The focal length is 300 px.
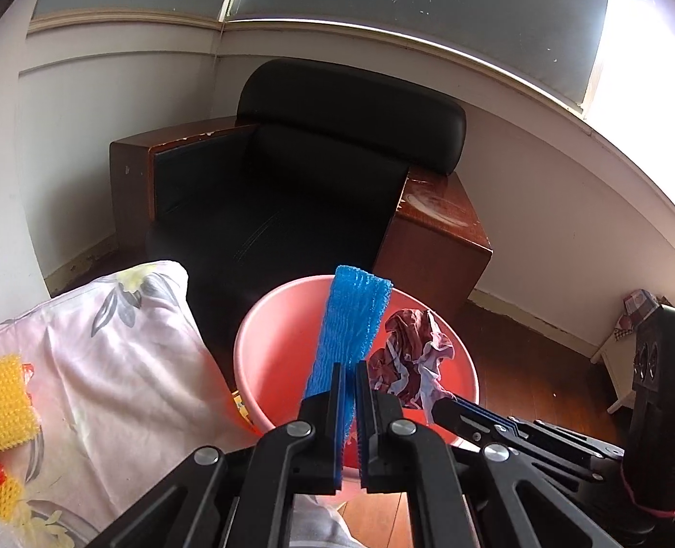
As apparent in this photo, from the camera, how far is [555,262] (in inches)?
42.53

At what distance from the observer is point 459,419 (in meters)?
0.142

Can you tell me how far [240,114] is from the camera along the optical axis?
946 millimetres

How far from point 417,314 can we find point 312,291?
0.138m

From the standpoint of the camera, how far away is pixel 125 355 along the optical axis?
21.5 centimetres

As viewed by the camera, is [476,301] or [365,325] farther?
[476,301]

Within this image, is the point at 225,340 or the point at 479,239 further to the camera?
the point at 225,340

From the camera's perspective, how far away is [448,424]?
0.481 feet

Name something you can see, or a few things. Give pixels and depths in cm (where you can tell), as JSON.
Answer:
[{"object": "pink bucket", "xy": [276, 355], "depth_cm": 31.2}, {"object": "floral bedsheet", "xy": [112, 346], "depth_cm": 21.8}, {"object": "crumpled red printed wrapper", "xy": [411, 355], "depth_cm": 19.6}, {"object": "black leather armchair", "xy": [305, 186], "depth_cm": 93.9}, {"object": "blue foam net", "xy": [351, 321]}]

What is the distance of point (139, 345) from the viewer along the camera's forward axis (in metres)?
0.232

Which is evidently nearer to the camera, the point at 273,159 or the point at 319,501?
the point at 319,501

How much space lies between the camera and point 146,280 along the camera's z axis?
0.280 meters

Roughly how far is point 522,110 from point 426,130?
1.345ft

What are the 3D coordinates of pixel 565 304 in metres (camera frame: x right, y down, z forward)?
(1.129, 0.129, 1.155)

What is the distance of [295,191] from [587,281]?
136.6 cm

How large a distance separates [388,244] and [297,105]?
2.349 feet

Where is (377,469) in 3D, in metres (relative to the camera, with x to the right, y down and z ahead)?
(0.010, 0.050, 0.064)

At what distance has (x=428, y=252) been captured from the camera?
47.6cm
